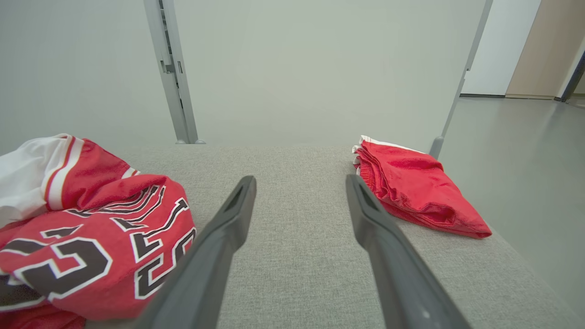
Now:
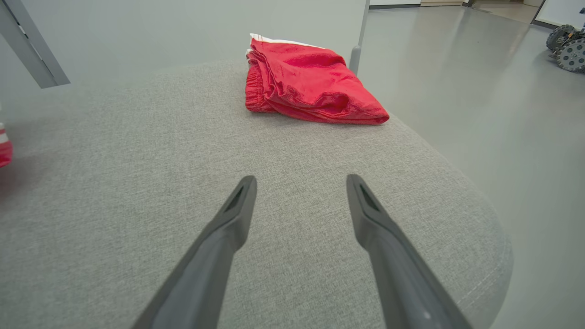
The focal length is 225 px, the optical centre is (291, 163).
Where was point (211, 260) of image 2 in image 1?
on the gripper
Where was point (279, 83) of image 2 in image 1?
[393, 189]
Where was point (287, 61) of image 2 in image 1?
[390, 162]
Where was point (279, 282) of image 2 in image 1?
out of view
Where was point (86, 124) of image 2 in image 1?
[231, 187]
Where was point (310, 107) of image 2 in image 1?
[416, 212]
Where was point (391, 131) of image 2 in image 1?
[493, 248]
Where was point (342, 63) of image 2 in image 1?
[438, 167]
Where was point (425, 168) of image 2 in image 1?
[531, 297]
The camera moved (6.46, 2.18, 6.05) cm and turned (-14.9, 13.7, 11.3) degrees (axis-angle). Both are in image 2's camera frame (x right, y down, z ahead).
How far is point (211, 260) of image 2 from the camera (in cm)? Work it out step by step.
Match in image 1: it moves with the camera, so can't triangulate
Estimated depth ≈ 6.6 cm
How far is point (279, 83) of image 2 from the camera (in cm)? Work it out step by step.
Match in image 1: (393, 189)
Lens distortion: small
Corrected for the turn = (393, 189) rotated by (14.9, -13.7, -11.3) degrees = (332, 116)
Disparity in x = 332 - 279 = 53 px
Pixels from centre = 332 - 291 = 41 px
Depth = (focal length × move right - pixels from centre × move ahead) / disparity = (225 × 6.46 - 41 × 6.05) / 53 = (1453.5 - 248.05) / 53 = 1205.45 / 53 = 22.7 cm
